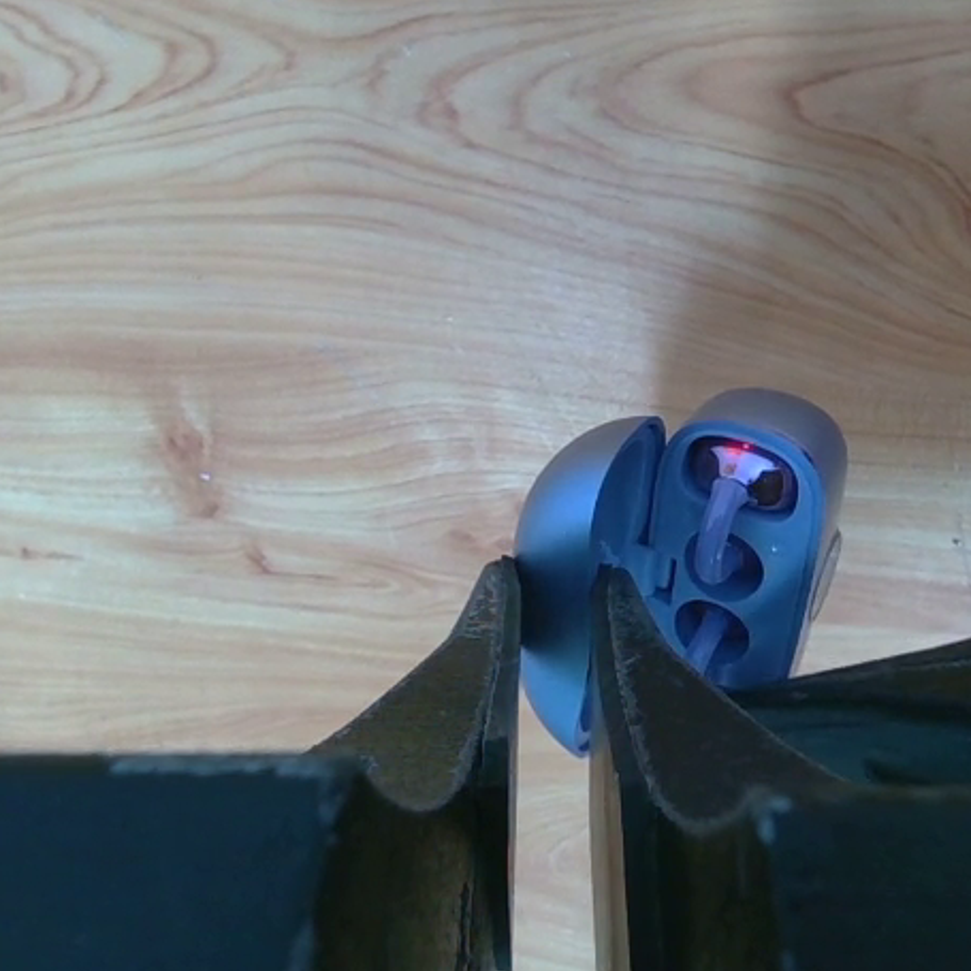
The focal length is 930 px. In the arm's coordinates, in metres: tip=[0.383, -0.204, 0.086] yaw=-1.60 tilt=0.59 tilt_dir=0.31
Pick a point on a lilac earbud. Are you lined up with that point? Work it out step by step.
Lilac earbud: pixel (718, 543)
Spot straight below the gripper: (628, 454)
Offset right in the picture ~ 0.025 m
Offset up in the picture ~ 0.011 m, after correcting for the viewing angle (in raw pixels, the point is below the landing spot)
Picture right, in the arm's axes = (cos(yaw), sin(yaw)) = (cos(-1.60), sin(-1.60)) = (-0.029, -1.000)
Picture up, in the arm's axes = (-sin(yaw), cos(yaw)) = (1.000, -0.029)
Move = offset right * picture right + offset up * picture up = 0.025 * (-0.029, -1.000) + 0.011 * (1.000, -0.029) = (0.010, -0.025) m
Target = tip + move = (0.383, -0.204) + (0.010, -0.025) = (0.393, -0.229) m
Distance to move = sqrt(0.010**2 + (-0.025)**2) = 0.027 m
Lined up (within 0.02 m)? 0.027 >= 0.02, so no
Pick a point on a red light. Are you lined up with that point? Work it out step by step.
Red light: pixel (743, 449)
Spot straight below the gripper: (628, 454)
Offset right in the picture ~ 0.027 m
Offset up in the picture ~ 0.025 m
Picture right, in the arm's axes = (cos(yaw), sin(yaw)) = (cos(-1.60), sin(-1.60)) = (-0.029, -1.000)
Picture up, in the arm's axes = (-sin(yaw), cos(yaw)) = (1.000, -0.029)
Move = offset right * picture right + offset up * picture up = 0.027 * (-0.029, -1.000) + 0.025 * (1.000, -0.029) = (0.024, -0.028) m
Target = tip + move = (0.383, -0.204) + (0.024, -0.028) = (0.407, -0.232) m
Distance to move = sqrt(0.024**2 + (-0.028)**2) = 0.037 m
Lined up (within 0.02 m)? 0.037 >= 0.02, so no
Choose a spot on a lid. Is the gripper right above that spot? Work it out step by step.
Lid: pixel (590, 523)
Spot straight below the gripper: (628, 454)
Offset right in the picture ~ 0.007 m, after correcting for the viewing angle (in raw pixels, the point is left of the landing spot)
Offset up in the picture ~ 0.016 m, after correcting for the viewing angle (in raw pixels, the point is below the landing spot)
Picture right, in the arm's axes = (cos(yaw), sin(yaw)) = (cos(-1.60), sin(-1.60)) = (-0.029, -1.000)
Picture up, in the arm's axes = (-sin(yaw), cos(yaw)) = (1.000, -0.029)
Move = offset right * picture right + offset up * picture up = 0.007 * (-0.029, -1.000) + 0.016 * (1.000, -0.029) = (0.016, -0.007) m
Target = tip + move = (0.383, -0.204) + (0.016, -0.007) = (0.399, -0.211) m
Distance to move = sqrt(0.016**2 + (-0.007)**2) = 0.017 m
Lined up (within 0.02 m)? 0.017 < 0.02, so yes
